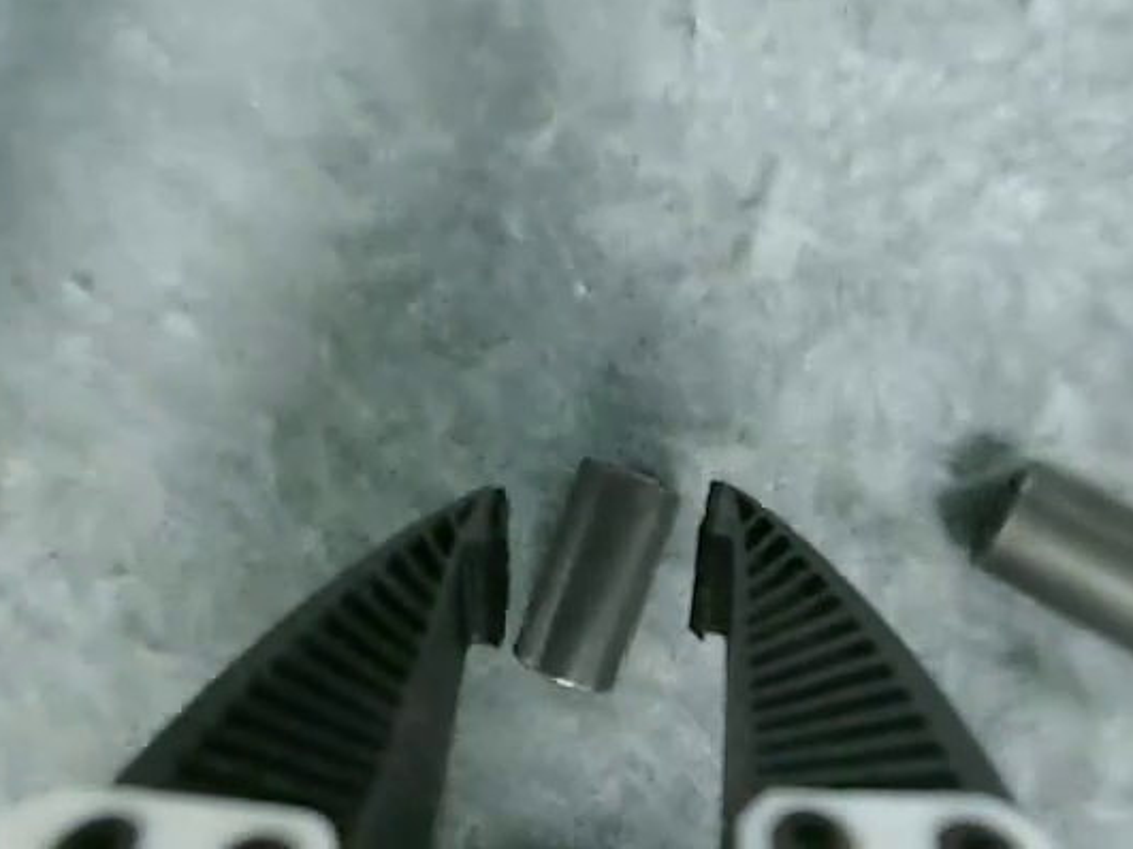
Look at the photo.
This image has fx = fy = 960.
**Determine the length of the short dark cylindrical sleeve seen at x=594, y=577. Answer in centimetres. Round it. Don't use digits.**
three centimetres

